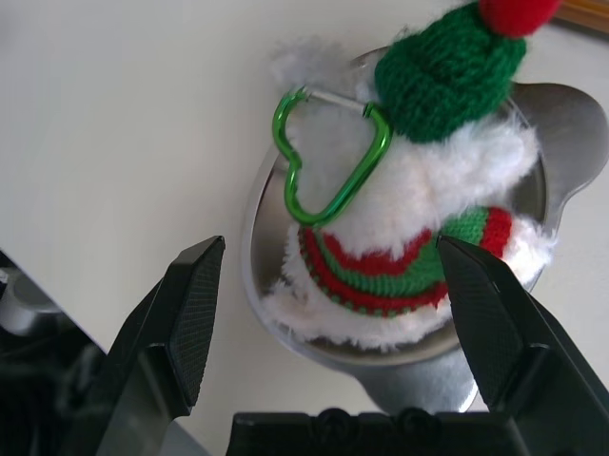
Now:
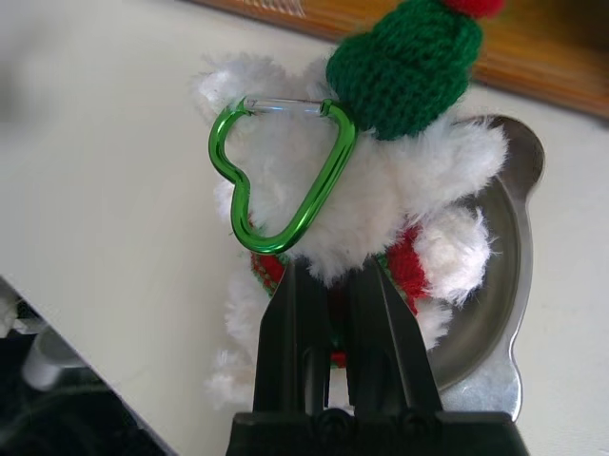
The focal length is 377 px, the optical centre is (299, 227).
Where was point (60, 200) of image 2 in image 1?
[29, 127]
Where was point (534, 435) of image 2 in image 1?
hidden
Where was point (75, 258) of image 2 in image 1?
[46, 190]
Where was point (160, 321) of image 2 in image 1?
[136, 257]
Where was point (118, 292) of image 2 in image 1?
[92, 226]
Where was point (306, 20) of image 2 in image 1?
out of view
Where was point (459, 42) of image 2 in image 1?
on the gripper
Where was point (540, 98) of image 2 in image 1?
[564, 20]
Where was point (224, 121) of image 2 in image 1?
moved
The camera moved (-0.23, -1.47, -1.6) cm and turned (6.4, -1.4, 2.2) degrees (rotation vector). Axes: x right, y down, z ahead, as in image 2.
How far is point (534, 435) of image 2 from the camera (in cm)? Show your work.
Same point in image 1: hidden, so can't triangulate
Depth by eye ≈ 17.5 cm
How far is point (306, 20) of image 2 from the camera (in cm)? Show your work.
Same point in image 1: out of view, so can't triangulate
Depth by eye ≈ 26.8 cm
